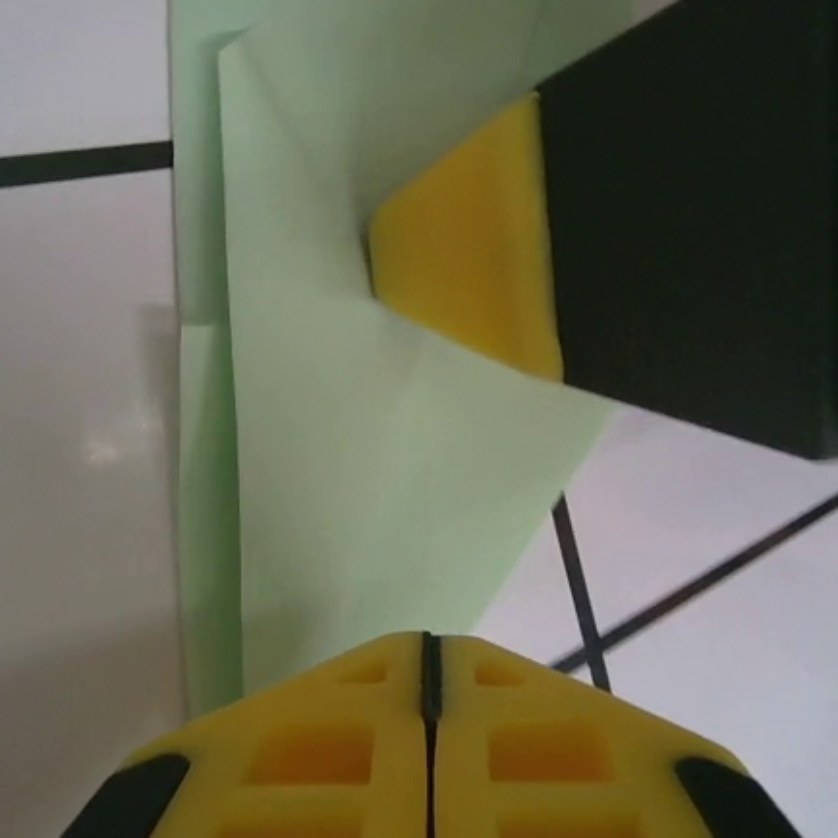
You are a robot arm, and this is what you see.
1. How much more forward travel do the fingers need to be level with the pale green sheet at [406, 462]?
0.039 meters
